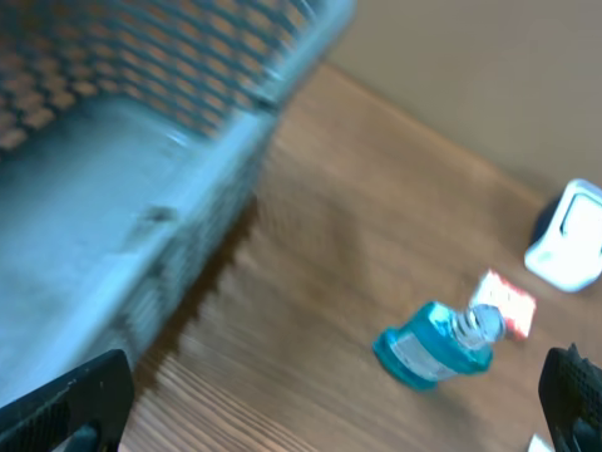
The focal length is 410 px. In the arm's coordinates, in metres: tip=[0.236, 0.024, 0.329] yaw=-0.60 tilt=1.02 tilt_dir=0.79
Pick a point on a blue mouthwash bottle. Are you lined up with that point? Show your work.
Blue mouthwash bottle: at (435, 349)
Where the gripper would land if lowered vertically: (232, 442)
Gap right in the image ~ 0.164 m
Gap up in the image ~ 0.074 m
Image right, in the arm's axes = (cos(yaw), sin(yaw)) = (cos(-0.60), sin(-0.60)) = (0.825, -0.565)
Image up, in the arm's axes = (-sin(yaw), cos(yaw)) = (0.565, 0.825)
Move = gap right * image right + gap up * image up = 0.164 * (0.825, -0.565) + 0.074 * (0.565, 0.825) = (0.177, -0.032) m
New position = tip + move = (0.236, 0.024) + (0.177, -0.032) = (0.413, -0.008) m
Length of the move = sqrt(0.177**2 + (-0.032)**2) = 0.180 m
Lined up (within 0.02 m)? 0.180 >= 0.02, so no
